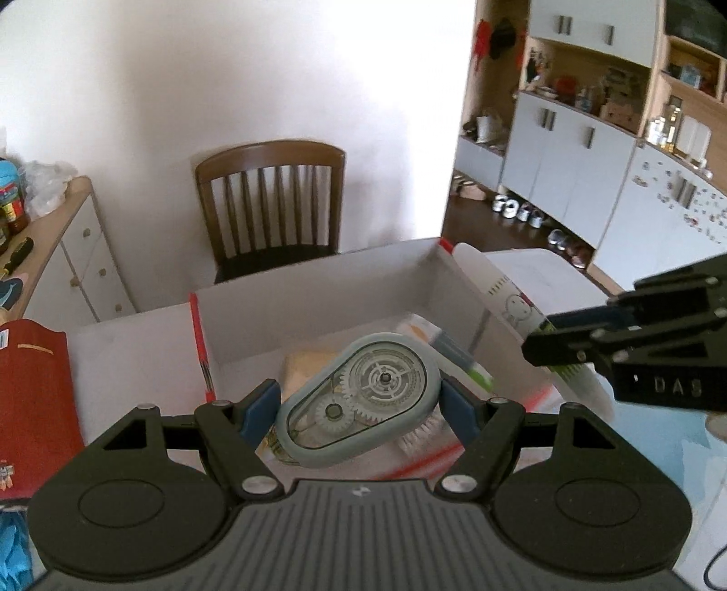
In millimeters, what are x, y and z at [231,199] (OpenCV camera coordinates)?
(-399, -321, 972)

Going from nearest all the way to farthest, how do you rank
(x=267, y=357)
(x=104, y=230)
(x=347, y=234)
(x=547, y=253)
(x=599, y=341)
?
(x=599, y=341), (x=267, y=357), (x=547, y=253), (x=104, y=230), (x=347, y=234)

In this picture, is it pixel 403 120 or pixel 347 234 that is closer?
pixel 403 120

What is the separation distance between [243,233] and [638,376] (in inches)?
43.95

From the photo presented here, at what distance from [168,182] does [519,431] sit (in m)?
1.074

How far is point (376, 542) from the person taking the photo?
44 mm

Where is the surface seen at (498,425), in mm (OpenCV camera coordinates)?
(38, 33, 83)

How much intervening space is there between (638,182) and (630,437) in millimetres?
1881

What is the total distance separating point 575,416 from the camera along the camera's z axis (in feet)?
0.259

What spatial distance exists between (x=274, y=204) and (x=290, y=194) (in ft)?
0.200

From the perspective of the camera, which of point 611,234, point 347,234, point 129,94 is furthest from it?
point 611,234

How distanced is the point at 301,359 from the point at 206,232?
87.4 centimetres

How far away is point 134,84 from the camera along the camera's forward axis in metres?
0.629

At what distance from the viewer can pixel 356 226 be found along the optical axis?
1271mm

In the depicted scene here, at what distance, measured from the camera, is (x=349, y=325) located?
0.408 metres

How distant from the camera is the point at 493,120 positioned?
2.444 meters

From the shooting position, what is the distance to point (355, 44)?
0.809 metres

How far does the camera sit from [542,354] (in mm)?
156

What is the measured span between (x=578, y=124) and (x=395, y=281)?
2.156m

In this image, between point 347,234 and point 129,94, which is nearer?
point 129,94

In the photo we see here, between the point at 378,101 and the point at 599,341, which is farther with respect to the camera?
the point at 378,101

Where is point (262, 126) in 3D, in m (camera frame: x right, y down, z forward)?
(-0.289, -0.525, 0.889)

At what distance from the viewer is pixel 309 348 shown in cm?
38.3
